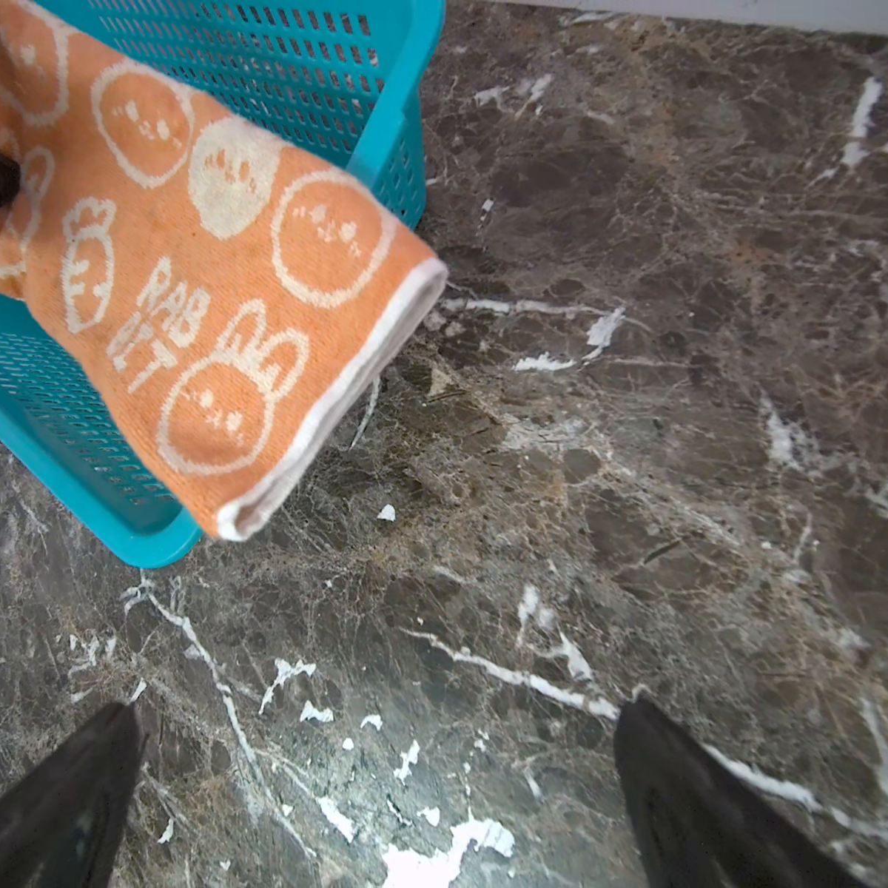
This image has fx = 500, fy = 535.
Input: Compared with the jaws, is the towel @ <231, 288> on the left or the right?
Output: left
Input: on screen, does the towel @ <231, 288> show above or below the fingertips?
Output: above
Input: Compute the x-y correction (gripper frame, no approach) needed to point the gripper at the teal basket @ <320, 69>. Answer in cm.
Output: 2.5 left and 13.6 up
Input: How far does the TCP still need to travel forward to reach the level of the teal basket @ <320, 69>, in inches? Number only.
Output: 10.3
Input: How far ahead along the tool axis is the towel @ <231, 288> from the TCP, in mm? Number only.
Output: 150
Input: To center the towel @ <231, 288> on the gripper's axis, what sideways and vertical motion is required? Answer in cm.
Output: 5.6 left and 4.9 up
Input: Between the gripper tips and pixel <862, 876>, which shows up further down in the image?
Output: pixel <862, 876>
